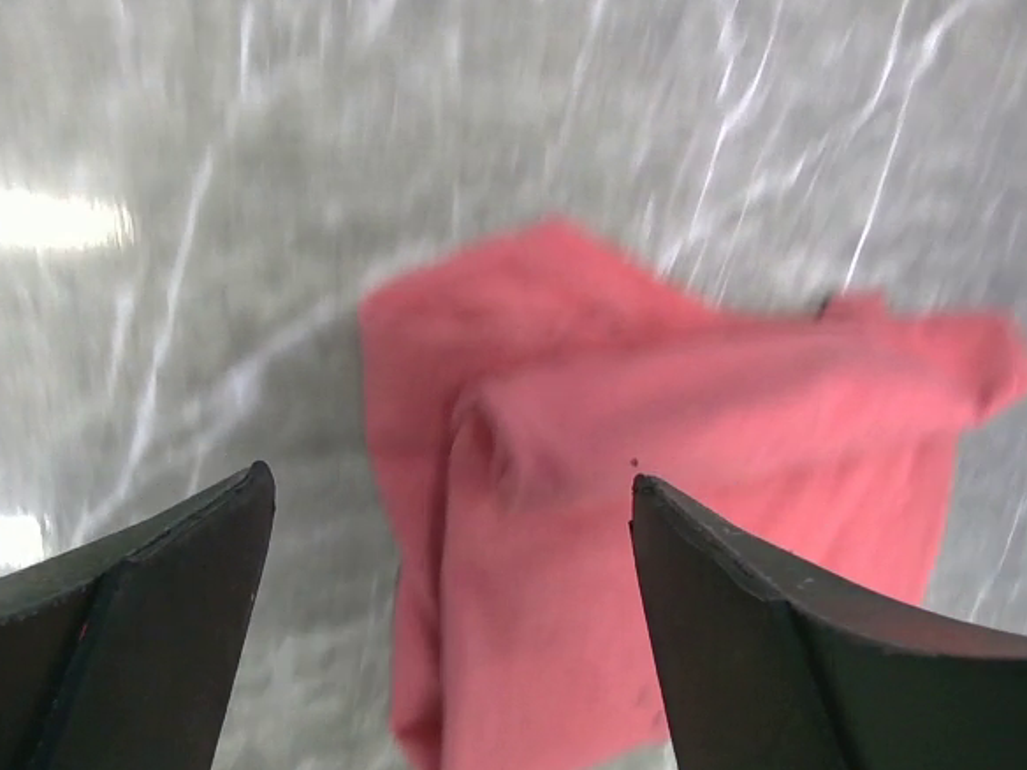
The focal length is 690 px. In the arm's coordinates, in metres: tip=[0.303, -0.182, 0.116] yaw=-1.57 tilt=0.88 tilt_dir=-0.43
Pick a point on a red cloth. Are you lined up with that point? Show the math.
Red cloth: at (560, 320)
Spot straight below the gripper: (325, 425)
Offset right in the image ≈ 0.091 m
Offset up in the image ≈ 0.039 m
Image right, in the arm's axes = (cos(yaw), sin(yaw)) = (cos(-1.57), sin(-1.57)) = (0.001, -1.000)
Image up, in the arm's axes = (-sin(yaw), cos(yaw)) = (1.000, 0.001)
Move = offset right × image right + offset up × image up = 0.091 × (0.001, -1.000) + 0.039 × (1.000, 0.001) = (0.039, -0.091) m
Target = tip + move = (0.303, -0.182) + (0.039, -0.091) = (0.342, -0.273) m
Length of the move = √(0.039² + (-0.091)²) = 0.099 m
Lined up (within 0.02 m)? 0.099 ≥ 0.02, so no
